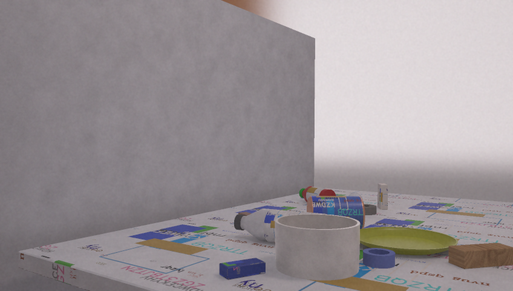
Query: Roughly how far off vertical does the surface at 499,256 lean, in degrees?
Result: 0 degrees
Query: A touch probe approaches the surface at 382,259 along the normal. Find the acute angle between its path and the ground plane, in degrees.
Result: 0 degrees
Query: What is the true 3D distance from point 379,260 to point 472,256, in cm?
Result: 14.1 centimeters
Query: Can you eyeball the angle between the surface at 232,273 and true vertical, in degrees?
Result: 0 degrees
